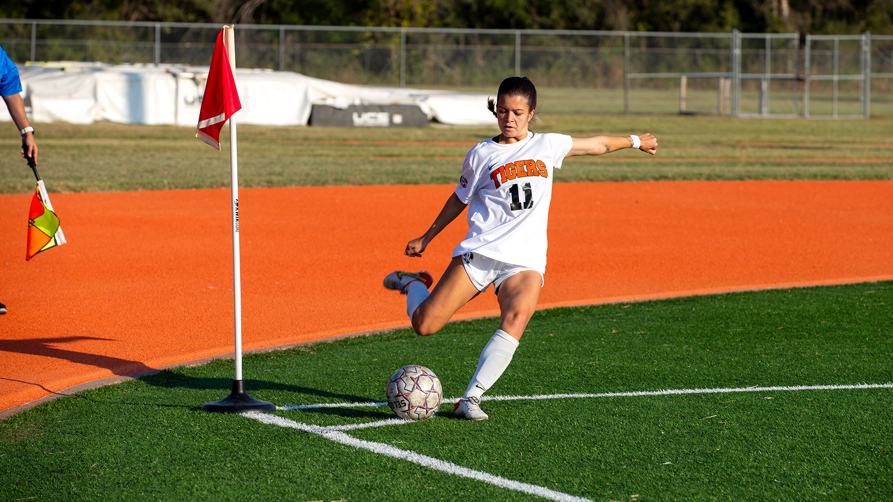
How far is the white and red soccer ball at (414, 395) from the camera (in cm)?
965.6
